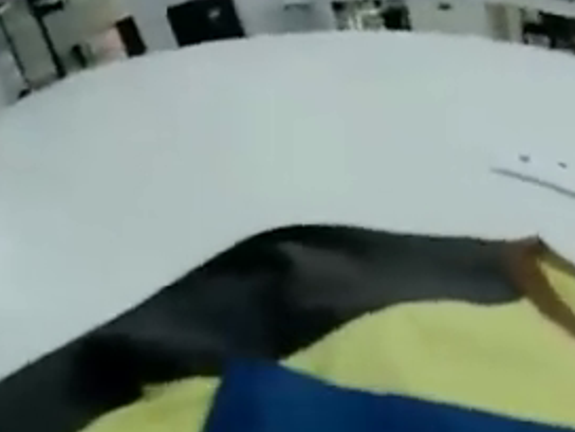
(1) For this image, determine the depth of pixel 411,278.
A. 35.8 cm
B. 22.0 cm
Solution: B
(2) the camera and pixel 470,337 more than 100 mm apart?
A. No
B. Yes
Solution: B
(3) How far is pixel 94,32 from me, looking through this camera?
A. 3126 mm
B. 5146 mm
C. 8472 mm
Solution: B
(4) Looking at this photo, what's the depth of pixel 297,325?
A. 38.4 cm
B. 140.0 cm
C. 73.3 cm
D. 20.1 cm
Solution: D
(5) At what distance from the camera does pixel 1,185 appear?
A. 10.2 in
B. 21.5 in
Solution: B
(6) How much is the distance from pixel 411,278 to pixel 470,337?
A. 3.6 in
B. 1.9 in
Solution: B
